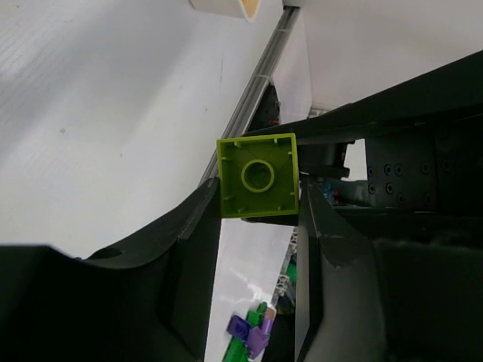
The estimated depth of the lime green lego at (259, 166) from the camera is 146 millimeters.
The width of the lime green lego at (259, 166) is 31 millimeters.
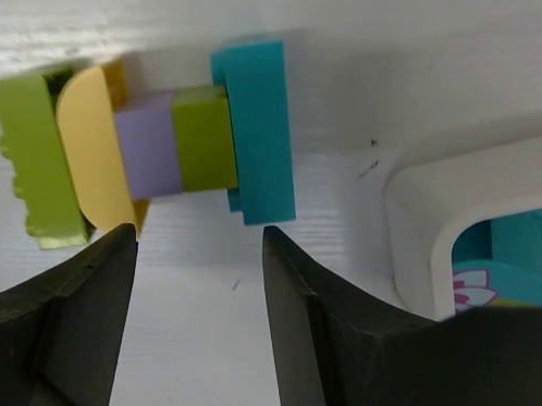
The estimated depth of the purple brick at (145, 120) from the camera is 142 millimeters.
The width of the purple brick at (145, 120) is 19 millimeters.
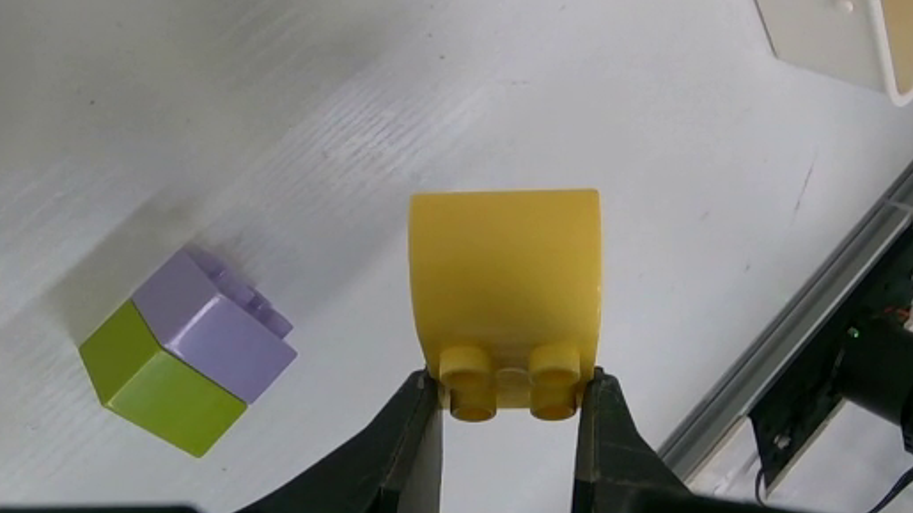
The estimated depth of the lime green lego at (144, 380) from the camera is 168 millimeters.
